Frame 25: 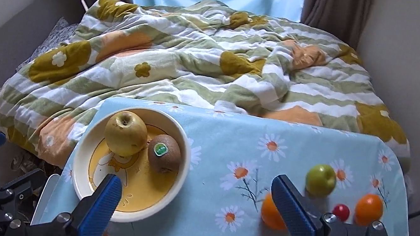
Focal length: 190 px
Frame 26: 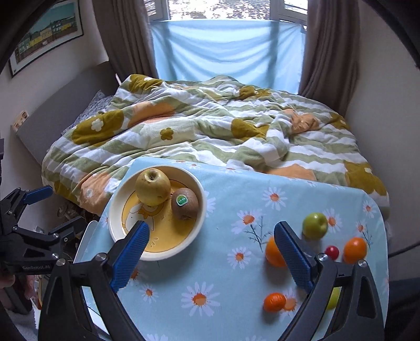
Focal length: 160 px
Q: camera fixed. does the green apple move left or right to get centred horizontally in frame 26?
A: left
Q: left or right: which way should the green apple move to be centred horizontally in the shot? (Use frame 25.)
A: left
